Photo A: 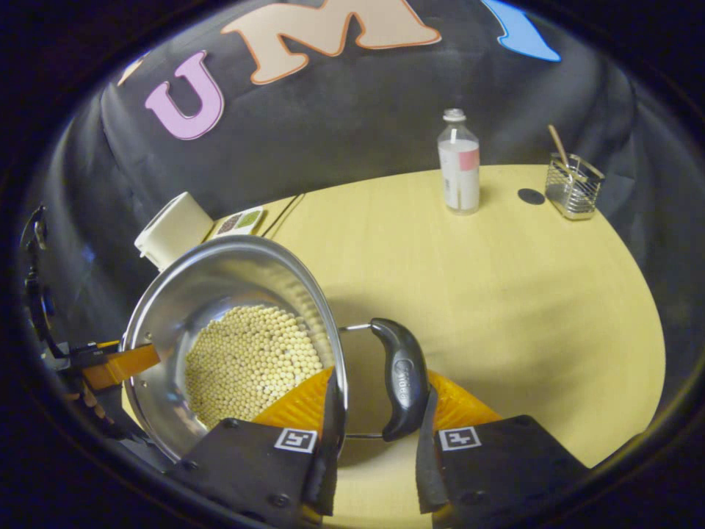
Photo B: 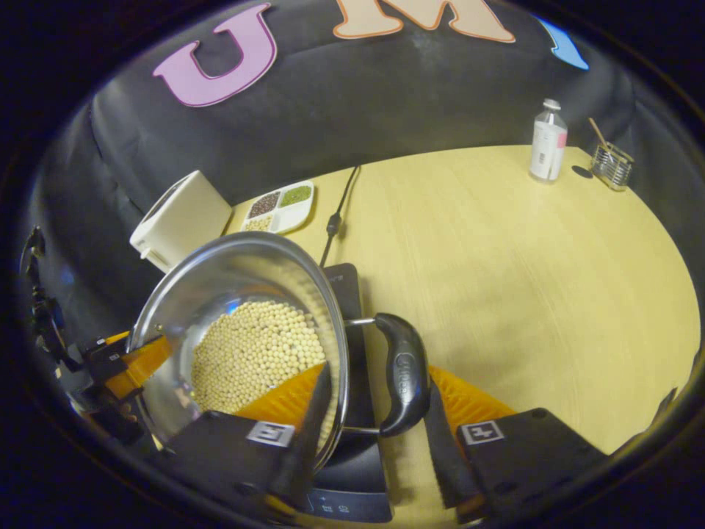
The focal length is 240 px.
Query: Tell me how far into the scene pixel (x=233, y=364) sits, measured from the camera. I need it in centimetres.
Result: 19.9 cm
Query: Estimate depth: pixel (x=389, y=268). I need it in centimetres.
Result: 30.7 cm
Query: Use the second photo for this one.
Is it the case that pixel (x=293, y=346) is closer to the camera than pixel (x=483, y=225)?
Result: Yes
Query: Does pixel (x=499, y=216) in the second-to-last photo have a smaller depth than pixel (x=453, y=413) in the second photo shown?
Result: No
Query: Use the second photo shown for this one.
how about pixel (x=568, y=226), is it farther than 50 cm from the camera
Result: No
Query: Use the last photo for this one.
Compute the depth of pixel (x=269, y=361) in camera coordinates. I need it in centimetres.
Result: 19.1 cm
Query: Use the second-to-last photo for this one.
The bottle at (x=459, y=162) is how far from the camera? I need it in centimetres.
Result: 27.8 cm
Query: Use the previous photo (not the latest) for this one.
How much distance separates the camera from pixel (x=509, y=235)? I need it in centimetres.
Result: 29.4 cm
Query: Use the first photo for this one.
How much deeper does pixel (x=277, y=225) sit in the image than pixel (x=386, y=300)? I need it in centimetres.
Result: 22.1 cm
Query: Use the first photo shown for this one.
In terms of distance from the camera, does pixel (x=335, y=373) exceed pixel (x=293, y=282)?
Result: No
